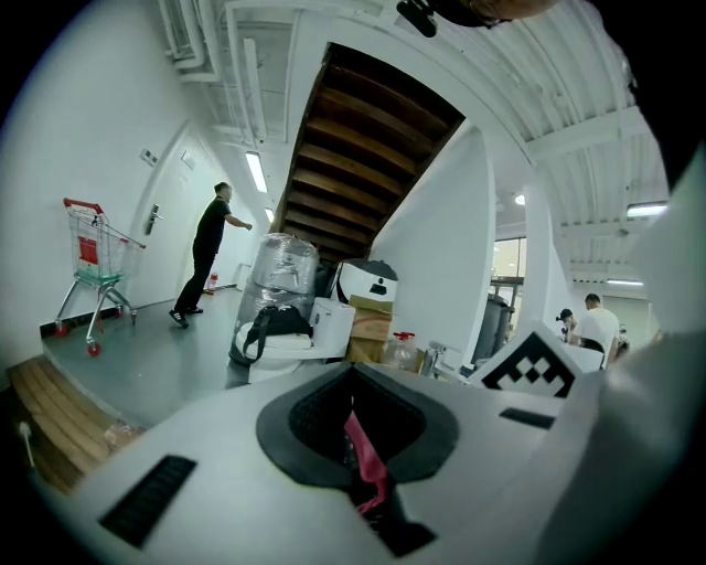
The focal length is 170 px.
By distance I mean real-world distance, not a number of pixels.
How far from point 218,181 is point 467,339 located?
11.779 feet

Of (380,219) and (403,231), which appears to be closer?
(403,231)

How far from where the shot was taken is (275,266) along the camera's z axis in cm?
115.3

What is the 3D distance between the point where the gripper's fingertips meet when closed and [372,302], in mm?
1151

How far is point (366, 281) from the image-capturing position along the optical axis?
1338 mm

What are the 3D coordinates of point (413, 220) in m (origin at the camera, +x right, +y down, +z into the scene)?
(0.640, -0.679, 1.686)

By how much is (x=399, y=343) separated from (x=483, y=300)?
633 mm

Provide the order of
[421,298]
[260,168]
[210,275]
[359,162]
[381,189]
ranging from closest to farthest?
[421,298] → [359,162] → [381,189] → [260,168] → [210,275]

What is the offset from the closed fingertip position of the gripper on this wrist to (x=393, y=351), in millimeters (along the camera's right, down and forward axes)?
(271, 438, 1007)

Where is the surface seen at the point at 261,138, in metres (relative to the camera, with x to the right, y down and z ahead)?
(-1.168, -1.834, 1.552)

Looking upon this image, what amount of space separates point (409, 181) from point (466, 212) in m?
0.787

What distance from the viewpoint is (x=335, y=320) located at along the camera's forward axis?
3.158 ft

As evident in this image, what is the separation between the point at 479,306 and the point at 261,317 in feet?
4.146

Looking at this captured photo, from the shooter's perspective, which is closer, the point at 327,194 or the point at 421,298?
the point at 421,298

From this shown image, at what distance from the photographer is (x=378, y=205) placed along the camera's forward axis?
5.992ft

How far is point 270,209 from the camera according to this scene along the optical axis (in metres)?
3.580

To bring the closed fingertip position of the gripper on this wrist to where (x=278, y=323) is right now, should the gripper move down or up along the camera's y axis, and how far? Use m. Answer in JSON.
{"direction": "down", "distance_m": 0.173}

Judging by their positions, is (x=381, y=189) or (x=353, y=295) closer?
(x=353, y=295)

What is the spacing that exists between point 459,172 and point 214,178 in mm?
3140

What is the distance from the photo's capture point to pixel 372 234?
2.193 meters

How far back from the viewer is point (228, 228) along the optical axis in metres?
2.800

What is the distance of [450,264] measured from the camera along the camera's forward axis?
1122 millimetres

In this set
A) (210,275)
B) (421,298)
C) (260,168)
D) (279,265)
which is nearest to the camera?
(279,265)

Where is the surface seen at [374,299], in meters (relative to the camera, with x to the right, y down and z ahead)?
(0.168, 0.141, 1.355)

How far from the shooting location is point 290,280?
3.929 ft

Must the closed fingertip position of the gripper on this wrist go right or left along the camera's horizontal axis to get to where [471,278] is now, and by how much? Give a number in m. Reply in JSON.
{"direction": "right", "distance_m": 0.747}

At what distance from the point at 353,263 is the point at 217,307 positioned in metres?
2.229
